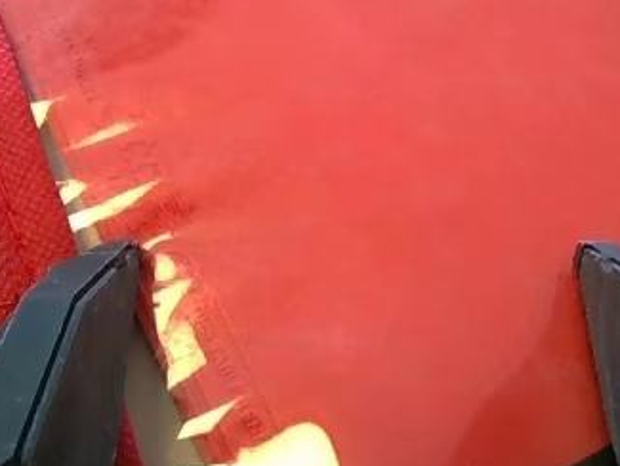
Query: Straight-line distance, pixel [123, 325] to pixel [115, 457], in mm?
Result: My estimate is 19 mm.
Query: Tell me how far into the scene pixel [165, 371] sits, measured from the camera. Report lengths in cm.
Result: Roughly 11.7 cm.
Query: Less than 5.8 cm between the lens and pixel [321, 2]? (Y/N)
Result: N.
